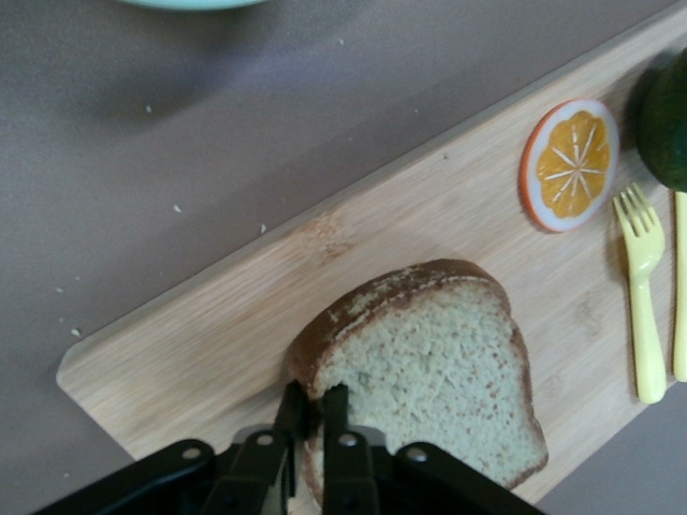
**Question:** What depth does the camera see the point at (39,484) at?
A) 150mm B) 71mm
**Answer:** A)

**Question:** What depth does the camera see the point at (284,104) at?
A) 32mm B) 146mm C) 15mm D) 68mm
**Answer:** B)

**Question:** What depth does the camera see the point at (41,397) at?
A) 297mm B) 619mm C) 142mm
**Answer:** C)

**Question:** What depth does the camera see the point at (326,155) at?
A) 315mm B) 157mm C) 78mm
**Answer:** B)

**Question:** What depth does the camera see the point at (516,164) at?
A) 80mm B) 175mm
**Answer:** B)

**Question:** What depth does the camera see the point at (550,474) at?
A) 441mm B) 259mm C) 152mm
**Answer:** B)

